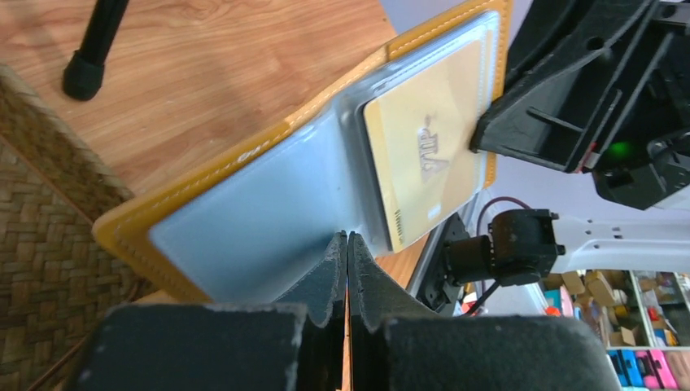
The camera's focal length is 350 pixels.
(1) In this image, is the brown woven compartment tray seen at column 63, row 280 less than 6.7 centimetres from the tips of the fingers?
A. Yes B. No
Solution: B
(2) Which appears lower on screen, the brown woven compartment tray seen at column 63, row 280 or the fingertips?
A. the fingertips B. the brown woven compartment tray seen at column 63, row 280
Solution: B
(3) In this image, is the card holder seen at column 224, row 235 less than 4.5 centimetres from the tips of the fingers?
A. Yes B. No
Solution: B
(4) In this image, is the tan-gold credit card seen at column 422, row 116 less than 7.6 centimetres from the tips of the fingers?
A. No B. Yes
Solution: B
